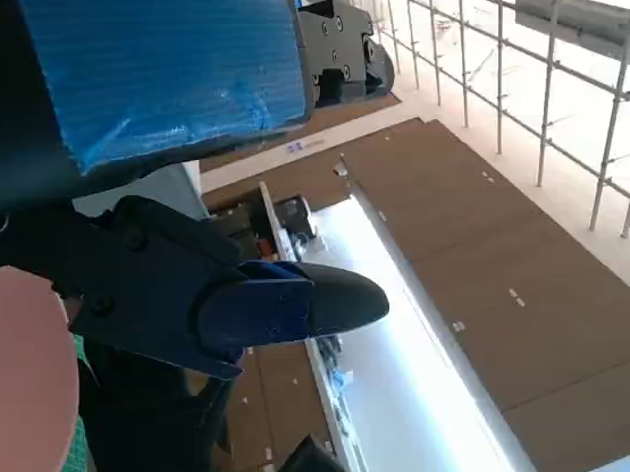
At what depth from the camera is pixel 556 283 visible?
227.8 centimetres

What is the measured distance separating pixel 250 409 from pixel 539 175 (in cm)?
250.4

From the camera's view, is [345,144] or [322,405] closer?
[322,405]

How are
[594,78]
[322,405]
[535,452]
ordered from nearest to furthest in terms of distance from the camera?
1. [535,452]
2. [322,405]
3. [594,78]

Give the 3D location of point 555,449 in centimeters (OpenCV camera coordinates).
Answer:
(94.4, 83.9, 173.6)

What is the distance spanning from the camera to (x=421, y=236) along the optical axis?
2.735 metres

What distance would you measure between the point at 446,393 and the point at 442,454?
11.80 inches

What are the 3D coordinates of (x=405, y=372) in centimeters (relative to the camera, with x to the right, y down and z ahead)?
(48.3, 72.6, 237.1)

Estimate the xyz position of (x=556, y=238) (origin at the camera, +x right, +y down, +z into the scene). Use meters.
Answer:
(1.368, 0.016, 2.488)

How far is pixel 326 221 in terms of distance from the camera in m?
3.391

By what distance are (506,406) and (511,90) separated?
96.03 inches

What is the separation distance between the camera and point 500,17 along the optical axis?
3176mm

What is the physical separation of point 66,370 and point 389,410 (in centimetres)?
216.0

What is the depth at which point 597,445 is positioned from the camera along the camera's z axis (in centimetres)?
171.6

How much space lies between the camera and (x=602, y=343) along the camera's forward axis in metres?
2.000

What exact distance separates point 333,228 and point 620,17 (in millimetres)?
2143

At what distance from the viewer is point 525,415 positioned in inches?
72.98

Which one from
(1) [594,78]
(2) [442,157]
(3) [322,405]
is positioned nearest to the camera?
(3) [322,405]

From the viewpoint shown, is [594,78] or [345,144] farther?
[345,144]

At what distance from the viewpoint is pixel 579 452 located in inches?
67.48

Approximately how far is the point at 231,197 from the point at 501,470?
8.637 feet

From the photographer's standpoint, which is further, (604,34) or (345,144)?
(345,144)

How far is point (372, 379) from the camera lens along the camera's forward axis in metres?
2.381
